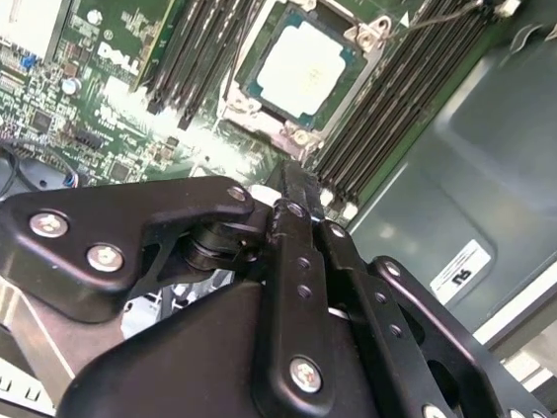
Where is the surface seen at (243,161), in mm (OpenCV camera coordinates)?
(-25, -33, 272)

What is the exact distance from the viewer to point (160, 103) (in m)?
0.237

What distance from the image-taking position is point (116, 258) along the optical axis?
0.230 feet

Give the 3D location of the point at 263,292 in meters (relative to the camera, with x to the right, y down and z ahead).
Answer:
(-0.003, 0.018, 0.085)

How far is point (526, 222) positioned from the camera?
0.162 m

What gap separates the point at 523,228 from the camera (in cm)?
16.2

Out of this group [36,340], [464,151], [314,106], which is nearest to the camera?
[36,340]

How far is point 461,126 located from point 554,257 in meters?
0.119

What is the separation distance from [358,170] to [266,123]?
7.4cm

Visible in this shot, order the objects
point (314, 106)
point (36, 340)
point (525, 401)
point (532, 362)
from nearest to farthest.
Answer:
point (36, 340)
point (525, 401)
point (314, 106)
point (532, 362)

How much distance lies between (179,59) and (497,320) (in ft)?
0.701

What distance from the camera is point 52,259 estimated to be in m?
0.063

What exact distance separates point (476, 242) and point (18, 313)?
0.584 feet

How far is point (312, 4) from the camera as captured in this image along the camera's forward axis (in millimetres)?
225

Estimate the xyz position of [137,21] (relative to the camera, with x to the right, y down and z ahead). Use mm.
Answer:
(-84, -112, 228)

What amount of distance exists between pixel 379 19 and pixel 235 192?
17.4 cm

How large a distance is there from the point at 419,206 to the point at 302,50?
0.115 meters

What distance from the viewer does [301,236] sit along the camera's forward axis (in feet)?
0.366

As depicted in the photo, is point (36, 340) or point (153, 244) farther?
point (153, 244)

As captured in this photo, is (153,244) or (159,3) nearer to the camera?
(153,244)

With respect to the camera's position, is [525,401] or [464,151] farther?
[464,151]

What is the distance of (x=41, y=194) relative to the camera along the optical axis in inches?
2.91

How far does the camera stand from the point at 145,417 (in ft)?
0.169
